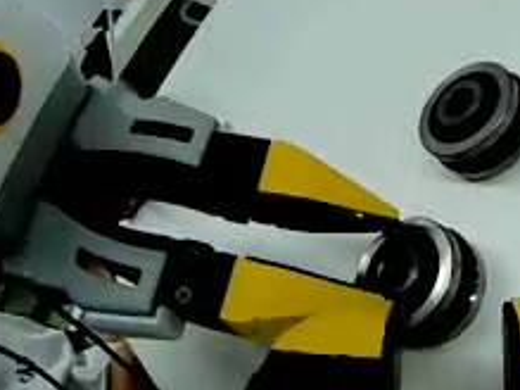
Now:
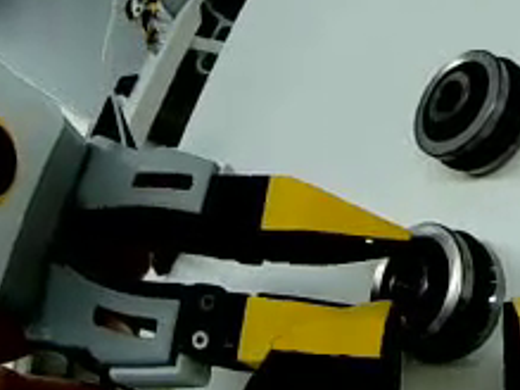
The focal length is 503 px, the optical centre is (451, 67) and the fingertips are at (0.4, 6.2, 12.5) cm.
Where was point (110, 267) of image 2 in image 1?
[96, 209]
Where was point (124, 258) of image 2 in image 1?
[112, 202]
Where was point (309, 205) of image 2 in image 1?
[308, 174]
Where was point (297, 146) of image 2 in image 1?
[290, 115]
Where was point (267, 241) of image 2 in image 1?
[260, 203]
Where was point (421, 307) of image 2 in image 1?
[407, 297]
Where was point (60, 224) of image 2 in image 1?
[52, 161]
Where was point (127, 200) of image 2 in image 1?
[123, 146]
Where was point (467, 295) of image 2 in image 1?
[452, 291]
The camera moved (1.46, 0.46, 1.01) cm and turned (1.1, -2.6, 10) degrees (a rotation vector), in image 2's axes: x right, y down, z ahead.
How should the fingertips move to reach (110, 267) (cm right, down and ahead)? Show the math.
In image 1: (96, 209)
Lens distortion: too large to triangulate
Estimated depth ≈ 14.9 cm
Right of the camera ≈ -13.0 cm
Down from the camera ≈ 7.6 cm
Offset = (right, down, depth) - fingertips = (-13.0, 7.6, 14.9) - (0.4, 6.2, 12.5) = (-13.4, 1.4, 2.4) cm
Between the fingers? no
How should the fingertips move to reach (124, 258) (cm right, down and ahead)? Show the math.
In image 1: (112, 202)
Lens distortion: too large to triangulate
Estimated depth ≈ 15.6 cm
Right of the camera ≈ -12.7 cm
Down from the camera ≈ 7.4 cm
Offset = (right, down, depth) - fingertips = (-12.7, 7.4, 15.6) - (0.4, 6.2, 12.5) = (-13.1, 1.2, 3.1) cm
Between the fingers? no
